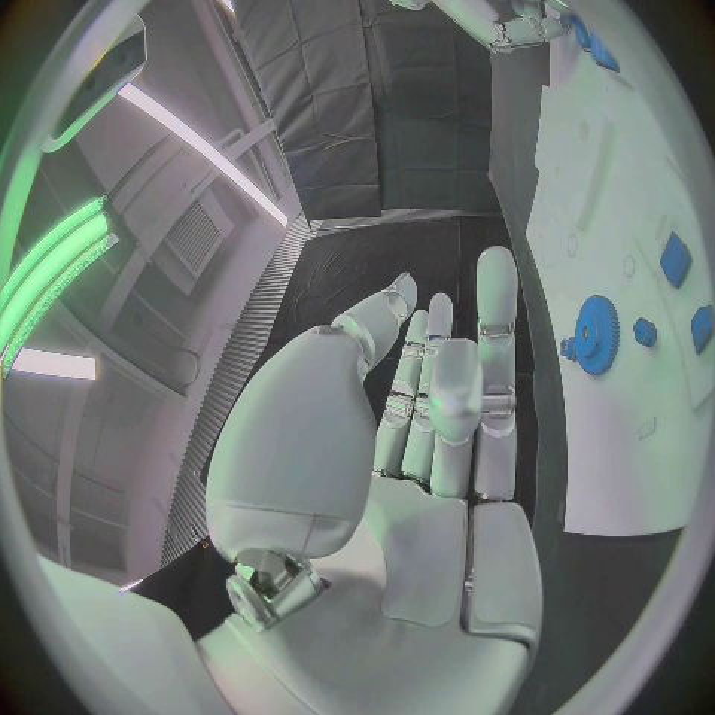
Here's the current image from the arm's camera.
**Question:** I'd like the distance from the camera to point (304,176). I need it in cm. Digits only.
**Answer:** 102.7

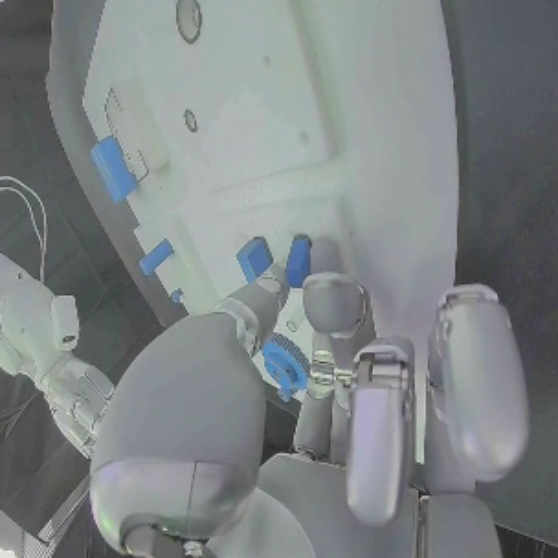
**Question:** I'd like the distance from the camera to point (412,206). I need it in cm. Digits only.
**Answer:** 9.6

